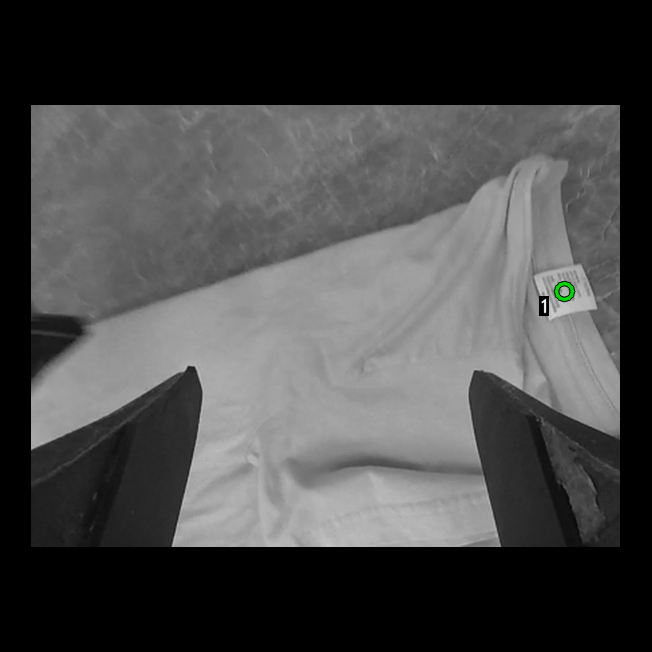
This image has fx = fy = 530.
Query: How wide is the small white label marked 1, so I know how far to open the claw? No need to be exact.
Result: Measured across, the small white label marked 1 comes to 31 mm.
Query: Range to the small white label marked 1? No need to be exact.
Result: Along the camera's viewing axis, the small white label marked 1 is 318 mm out.
